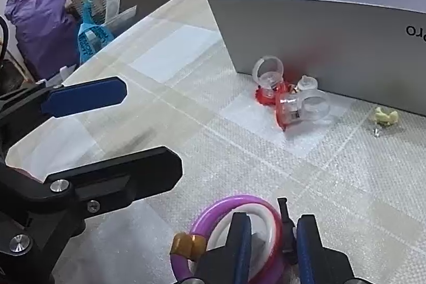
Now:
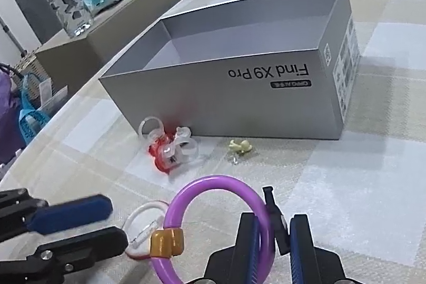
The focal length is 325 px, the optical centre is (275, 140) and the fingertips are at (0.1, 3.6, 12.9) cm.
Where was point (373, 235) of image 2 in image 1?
out of view
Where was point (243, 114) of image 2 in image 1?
[397, 79]
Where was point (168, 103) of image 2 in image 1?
[292, 44]
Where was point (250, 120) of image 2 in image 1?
[402, 89]
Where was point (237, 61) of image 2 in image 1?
[421, 18]
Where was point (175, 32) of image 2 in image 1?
out of view
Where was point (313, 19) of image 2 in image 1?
out of view
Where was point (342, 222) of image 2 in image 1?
out of view
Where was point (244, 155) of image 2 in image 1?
[388, 129]
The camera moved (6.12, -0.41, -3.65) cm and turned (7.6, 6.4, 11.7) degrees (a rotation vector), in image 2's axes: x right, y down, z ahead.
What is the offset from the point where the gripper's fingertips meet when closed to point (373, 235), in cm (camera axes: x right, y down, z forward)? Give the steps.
Same point in image 1: out of view, so can't triangulate
Depth ≈ 14.6 cm
Right of the camera ≈ 4.7 cm
Down from the camera ≈ 4.6 cm
From the fingertips = (right, down, depth) − fingertips = (4.7, 4.6, 14.6) − (0.1, 3.6, 12.9) = (4.6, 1.0, 1.7) cm
If I closed now, would that point be between the fingertips? maybe
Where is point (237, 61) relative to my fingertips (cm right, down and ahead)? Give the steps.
Same point in image 1: (421, 18)
Lens distortion: too large to triangulate
Depth ≈ 17.5 cm
Right of the camera = (x − centre x) × depth / focal length = (237 − 275) × 17.5 / 325 = -2.0 cm
Down from the camera = (y − centre y) × depth / focal length = (61 − 140) × 17.5 / 325 = -4.3 cm
From the fingertips = (right, down, depth) − fingertips = (-2.0, -4.3, 17.5) − (0.1, 3.6, 12.9) = (-2.1, -7.9, 4.6) cm
If I closed now, would that point be between the fingertips? no
